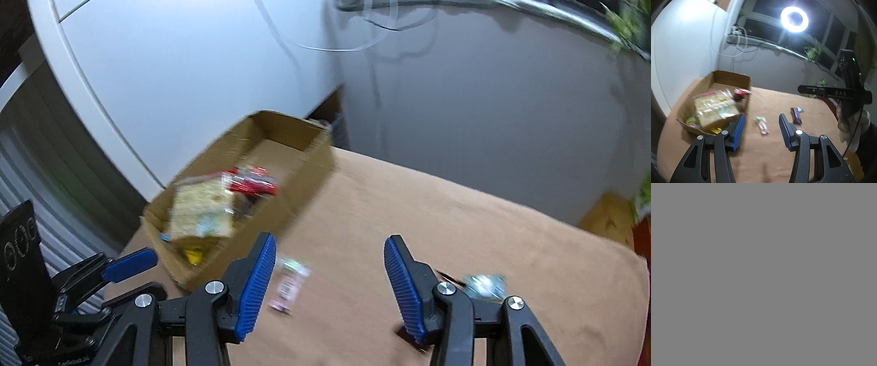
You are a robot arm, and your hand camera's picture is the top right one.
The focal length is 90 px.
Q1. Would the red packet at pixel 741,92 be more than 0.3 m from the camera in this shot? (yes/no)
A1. no

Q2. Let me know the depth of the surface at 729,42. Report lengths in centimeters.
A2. approx. 58.2 cm

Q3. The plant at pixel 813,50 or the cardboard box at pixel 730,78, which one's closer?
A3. the cardboard box

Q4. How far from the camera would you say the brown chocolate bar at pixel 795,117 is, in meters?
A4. approx. 0.299 m

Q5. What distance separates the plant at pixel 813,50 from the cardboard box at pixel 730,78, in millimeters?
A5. approx. 793 mm

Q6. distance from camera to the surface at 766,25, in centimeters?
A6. approx. 109.4 cm

